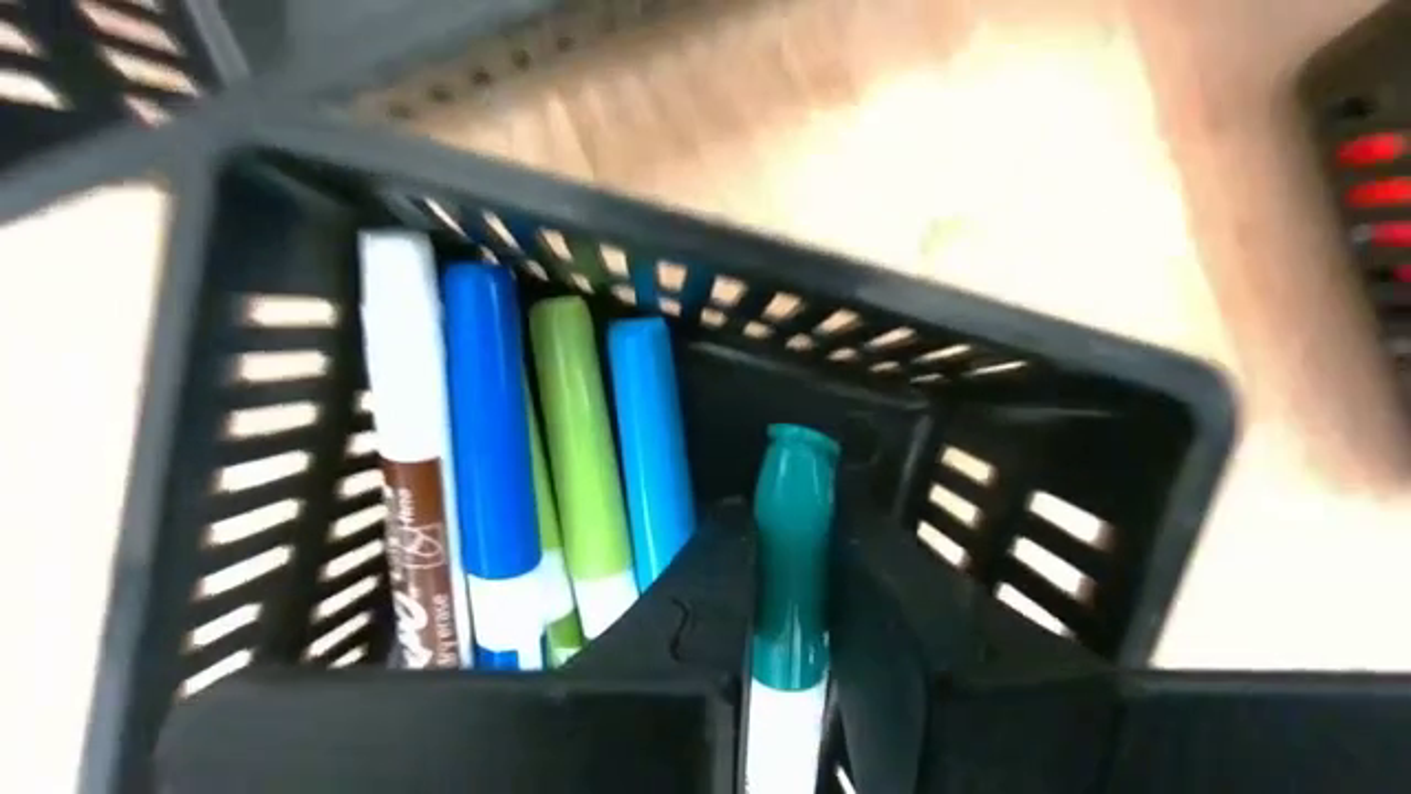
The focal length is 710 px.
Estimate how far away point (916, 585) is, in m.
0.074
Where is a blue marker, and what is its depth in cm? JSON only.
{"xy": [497, 517], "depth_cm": 10.3}
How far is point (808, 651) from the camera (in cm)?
8.6
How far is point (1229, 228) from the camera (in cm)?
12.2
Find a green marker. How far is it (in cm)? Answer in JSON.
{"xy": [561, 320], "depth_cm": 10.8}
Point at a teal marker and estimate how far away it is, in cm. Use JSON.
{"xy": [790, 492], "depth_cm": 9.0}
